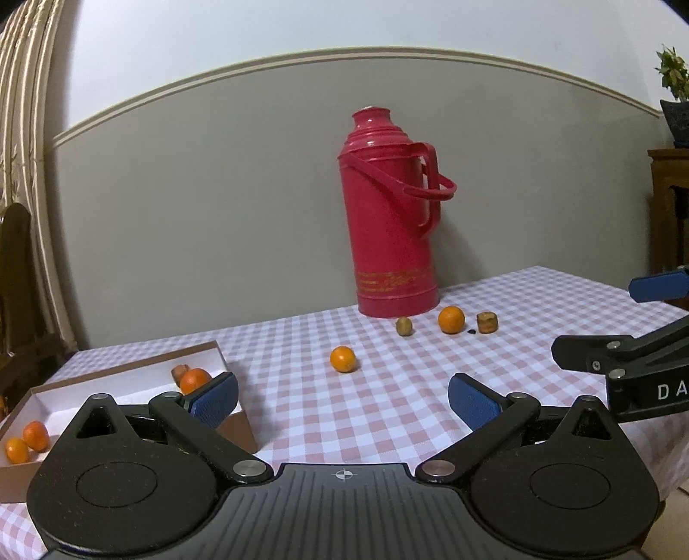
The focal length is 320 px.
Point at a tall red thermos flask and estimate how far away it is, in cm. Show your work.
Pixel: (390, 215)
Edge pixels: (346, 217), (441, 204)
Size in pixels = √((441 - 346)² + (217 - 204)²) = 96 px
Actual size ≈ 16.2 cm
Distance = focal length × actual size / size in pixels = 320 × 16.2 / 96 = 54.0 cm
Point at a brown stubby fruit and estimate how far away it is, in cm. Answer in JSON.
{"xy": [487, 322], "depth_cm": 41.8}
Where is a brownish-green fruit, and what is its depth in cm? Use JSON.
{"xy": [404, 325], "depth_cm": 45.6}
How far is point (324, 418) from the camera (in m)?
0.299
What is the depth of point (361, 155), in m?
0.486
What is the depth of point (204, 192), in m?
0.597
